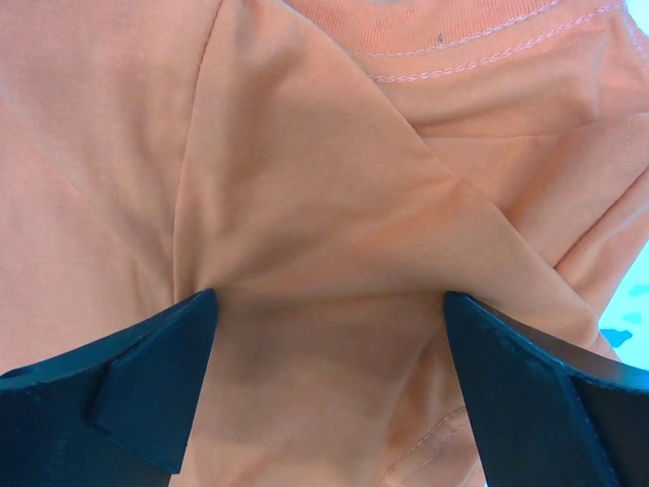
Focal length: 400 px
L/R offset to the stitched collar at 456,30: 0.040 metres to the right
